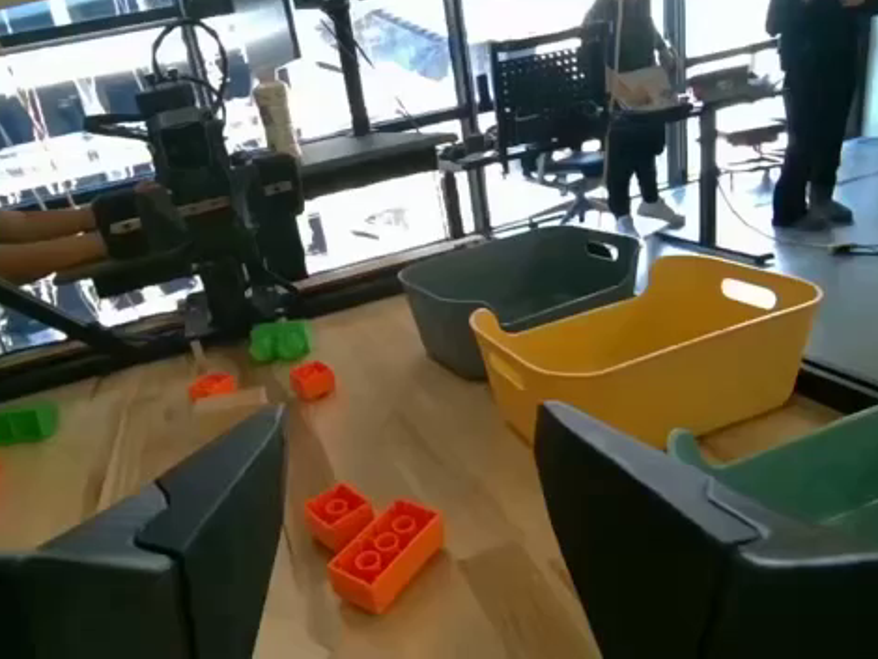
- the teal bin near (854, 480) separation from fingertips: 31.7 cm.
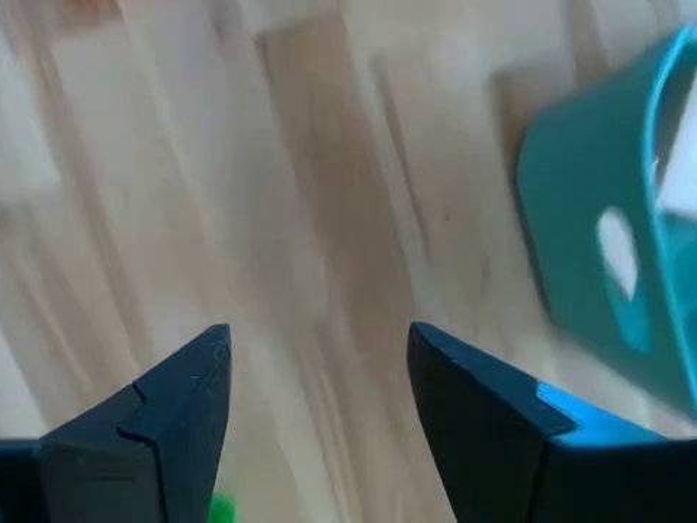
- the teal bin near (659, 334) separation from fingertips: 11.5 cm.
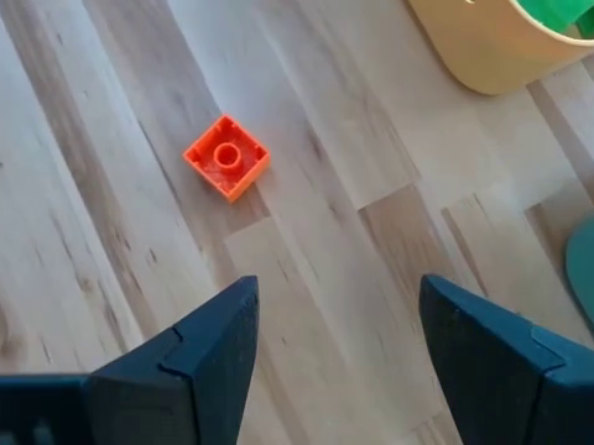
- the red-orange block near (228, 156) separation from fingertips: 12.7 cm.
